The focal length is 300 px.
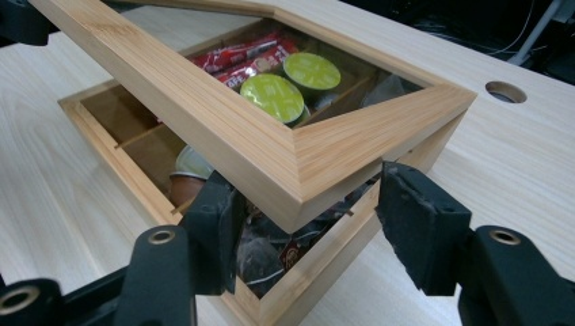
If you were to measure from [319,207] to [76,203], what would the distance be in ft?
0.82

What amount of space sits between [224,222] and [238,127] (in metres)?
0.03

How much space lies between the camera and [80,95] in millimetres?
227

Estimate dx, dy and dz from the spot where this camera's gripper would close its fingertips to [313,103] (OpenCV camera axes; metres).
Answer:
(0.015, -0.060, 0.143)

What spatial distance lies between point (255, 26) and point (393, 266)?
0.854 feet

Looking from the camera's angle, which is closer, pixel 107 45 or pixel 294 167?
pixel 294 167

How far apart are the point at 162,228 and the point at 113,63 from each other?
0.288 ft

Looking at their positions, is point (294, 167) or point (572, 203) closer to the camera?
point (294, 167)

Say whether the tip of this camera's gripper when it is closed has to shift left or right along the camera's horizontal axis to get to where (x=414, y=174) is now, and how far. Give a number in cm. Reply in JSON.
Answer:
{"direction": "right", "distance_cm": 3.0}

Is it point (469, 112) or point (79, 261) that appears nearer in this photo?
point (79, 261)

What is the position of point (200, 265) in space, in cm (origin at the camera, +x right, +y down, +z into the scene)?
(-2.2, 2.5, 7.3)

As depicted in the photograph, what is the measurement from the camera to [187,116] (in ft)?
0.30

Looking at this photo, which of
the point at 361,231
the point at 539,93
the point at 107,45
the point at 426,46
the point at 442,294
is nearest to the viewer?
the point at 442,294

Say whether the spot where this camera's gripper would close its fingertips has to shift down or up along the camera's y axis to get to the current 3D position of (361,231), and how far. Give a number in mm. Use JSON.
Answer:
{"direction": "down", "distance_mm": 31}

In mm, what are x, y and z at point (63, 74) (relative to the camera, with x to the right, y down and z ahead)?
(-284, -114, 372)

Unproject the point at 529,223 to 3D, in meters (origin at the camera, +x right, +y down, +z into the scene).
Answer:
(0.211, 0.052, 0.253)

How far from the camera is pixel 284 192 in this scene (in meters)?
0.08

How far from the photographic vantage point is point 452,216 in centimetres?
6.9

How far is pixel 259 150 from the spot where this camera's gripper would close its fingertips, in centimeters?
3.3

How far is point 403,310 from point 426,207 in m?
0.17

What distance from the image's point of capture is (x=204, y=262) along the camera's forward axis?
0.07 m

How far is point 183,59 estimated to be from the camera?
5.27 inches

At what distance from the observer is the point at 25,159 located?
279 millimetres

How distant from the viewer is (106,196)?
0.838ft

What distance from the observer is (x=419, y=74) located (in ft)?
0.80

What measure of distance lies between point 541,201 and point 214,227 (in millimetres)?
323

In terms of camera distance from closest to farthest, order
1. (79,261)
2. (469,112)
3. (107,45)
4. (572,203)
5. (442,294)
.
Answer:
(442,294), (107,45), (79,261), (572,203), (469,112)
